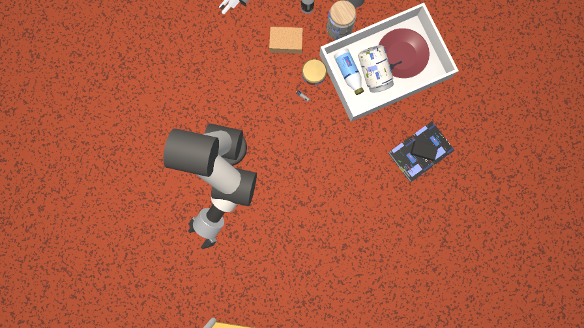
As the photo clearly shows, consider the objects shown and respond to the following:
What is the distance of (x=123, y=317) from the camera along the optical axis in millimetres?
1511

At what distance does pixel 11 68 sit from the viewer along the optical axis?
1.621 meters

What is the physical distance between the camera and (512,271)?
151.8 centimetres

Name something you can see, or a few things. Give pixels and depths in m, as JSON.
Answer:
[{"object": "bottle", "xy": [349, 70], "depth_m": 1.550}, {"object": "plate", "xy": [406, 52], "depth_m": 1.608}, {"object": "jar", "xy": [376, 68], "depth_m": 1.494}, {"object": "box", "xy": [424, 150], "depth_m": 1.521}]

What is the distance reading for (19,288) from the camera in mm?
1525

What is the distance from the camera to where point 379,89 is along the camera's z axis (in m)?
1.524

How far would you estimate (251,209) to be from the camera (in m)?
1.552

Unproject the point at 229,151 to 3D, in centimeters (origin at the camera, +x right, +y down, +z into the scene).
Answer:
(-19.2, -3.7, 141.8)

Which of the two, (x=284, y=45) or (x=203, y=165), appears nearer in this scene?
(x=203, y=165)

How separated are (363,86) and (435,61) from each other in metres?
0.265

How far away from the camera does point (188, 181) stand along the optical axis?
1.565m

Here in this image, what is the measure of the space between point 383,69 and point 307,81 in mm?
255

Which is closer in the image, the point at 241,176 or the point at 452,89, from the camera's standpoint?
the point at 241,176

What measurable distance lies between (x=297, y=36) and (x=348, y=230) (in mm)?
679

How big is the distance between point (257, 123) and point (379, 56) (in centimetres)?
45.8

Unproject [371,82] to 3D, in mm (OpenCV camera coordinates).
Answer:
(259, -266, 1523)

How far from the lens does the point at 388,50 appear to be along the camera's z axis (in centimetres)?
161.0
